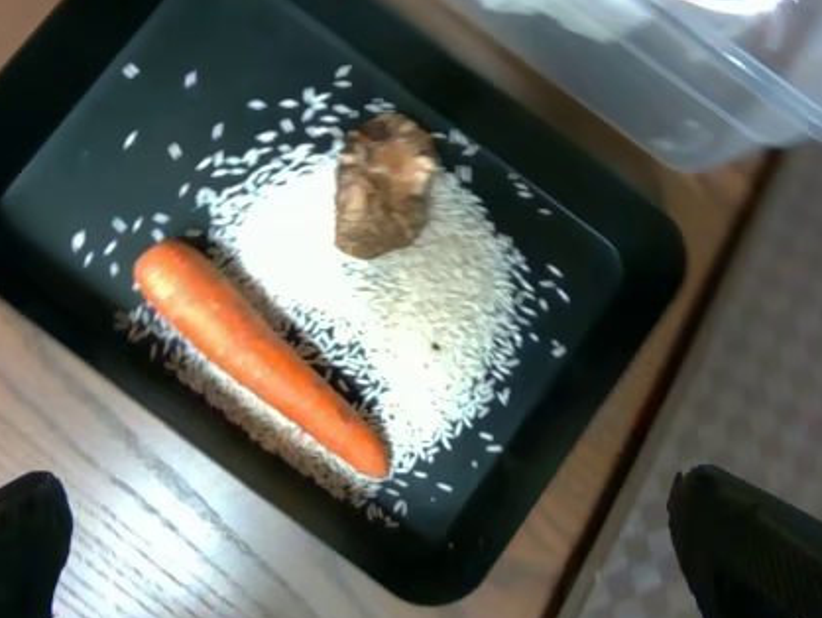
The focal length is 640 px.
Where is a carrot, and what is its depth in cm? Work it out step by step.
Position in the image: (191, 294)
Endpoints: (146, 250), (373, 477)
Size in pixels = √((373 - 146)² + (477 - 250)²) = 321 px
Physical size ≈ 13.2 cm
Depth = focal length · physical size / size in pixels = 640 · 13.2 / 321 = 26.3 cm
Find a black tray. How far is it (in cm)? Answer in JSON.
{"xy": [260, 10], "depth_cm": 29.7}
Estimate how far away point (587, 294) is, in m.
0.293
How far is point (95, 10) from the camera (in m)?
0.268
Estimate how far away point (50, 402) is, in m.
0.278
